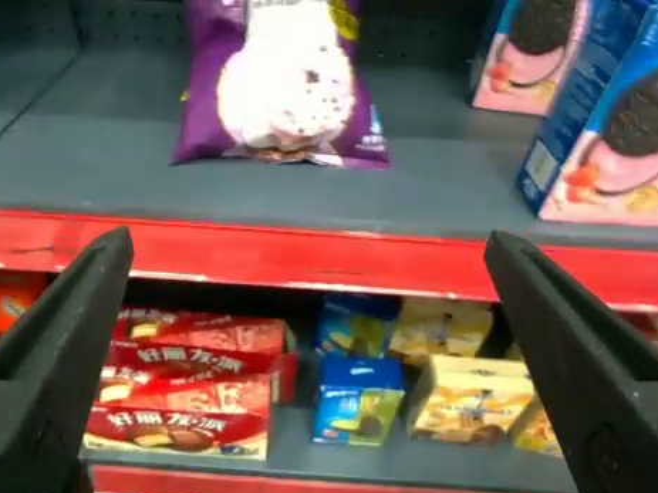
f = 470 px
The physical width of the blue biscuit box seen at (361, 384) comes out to 9.9 centimeters.
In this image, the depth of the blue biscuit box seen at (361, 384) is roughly 55.5 centimeters.
